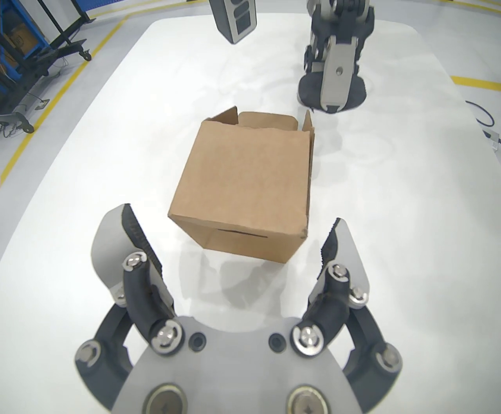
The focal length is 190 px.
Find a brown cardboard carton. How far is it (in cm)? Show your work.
Location: (242, 194)
Opposite edges: (180, 179), (309, 188)
Size in pixels = √((309 − 180)² + (188 − 179)²) = 129 px
Physical size ≈ 8.0 cm
Distance from the camera = focal length × physical size / size in pixels = 190 × 8.0 / 129 = 11.8 cm
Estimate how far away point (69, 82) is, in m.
1.58
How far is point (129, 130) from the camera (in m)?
0.26
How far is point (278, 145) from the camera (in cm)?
12.5
